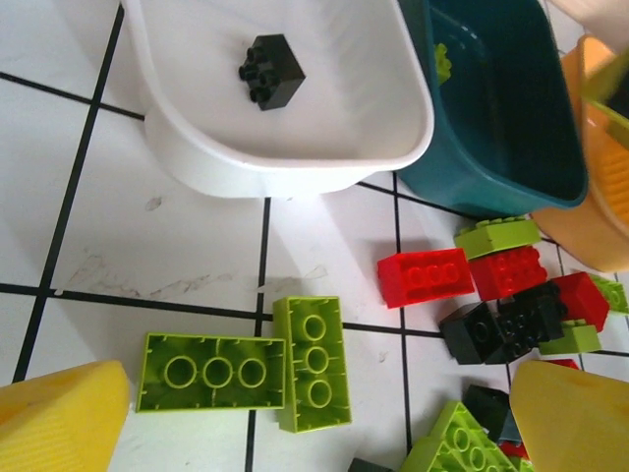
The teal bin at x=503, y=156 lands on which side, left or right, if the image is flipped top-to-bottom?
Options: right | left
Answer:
right
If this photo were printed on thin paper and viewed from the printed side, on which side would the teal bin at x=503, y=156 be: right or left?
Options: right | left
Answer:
right
